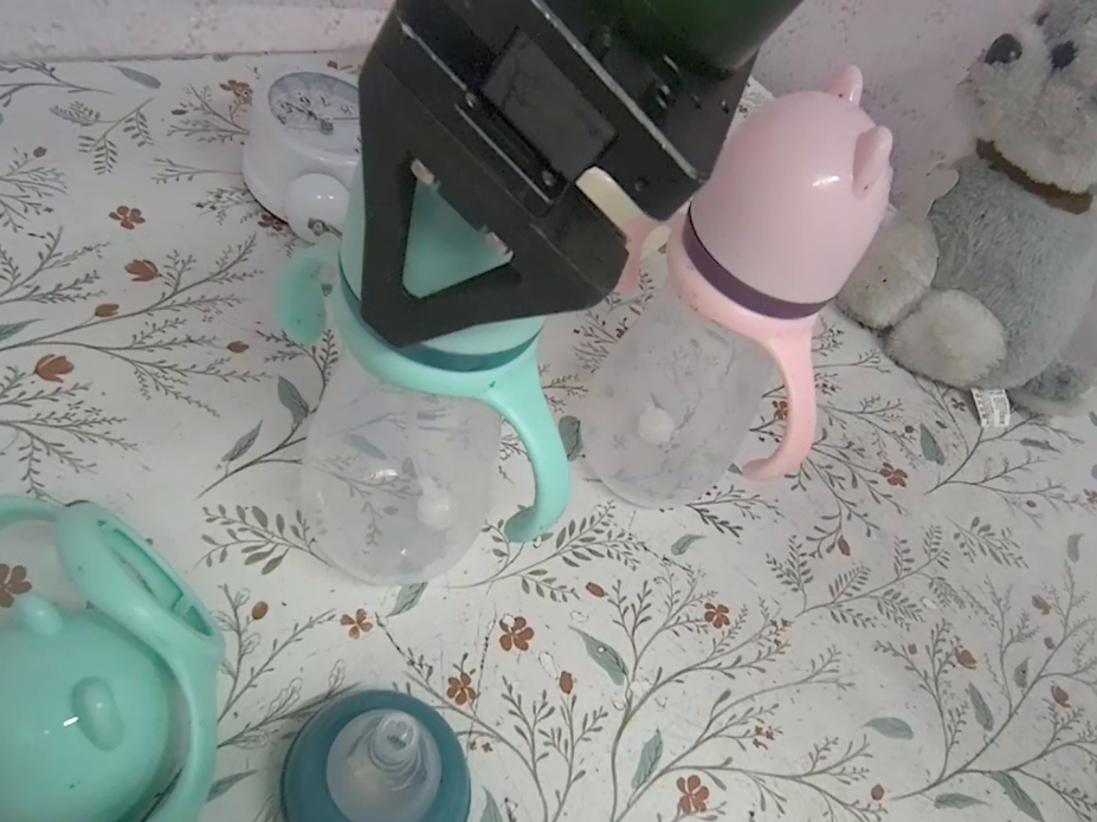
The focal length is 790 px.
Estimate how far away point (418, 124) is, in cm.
16.6
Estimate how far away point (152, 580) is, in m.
0.29
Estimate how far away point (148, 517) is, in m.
0.32
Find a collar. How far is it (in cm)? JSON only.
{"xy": [1063, 199], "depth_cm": 47.8}
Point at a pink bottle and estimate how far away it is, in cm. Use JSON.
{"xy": [770, 238], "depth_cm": 28.3}
